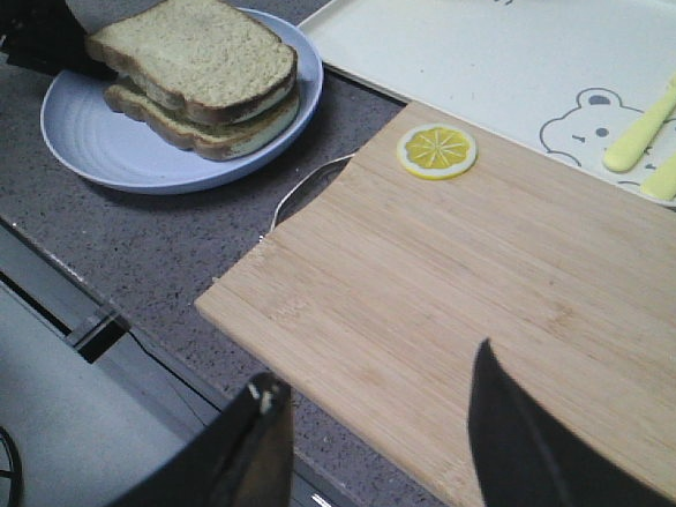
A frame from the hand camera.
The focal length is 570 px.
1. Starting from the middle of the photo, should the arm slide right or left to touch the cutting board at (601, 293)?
right
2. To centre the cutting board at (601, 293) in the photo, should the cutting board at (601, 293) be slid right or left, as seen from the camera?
left
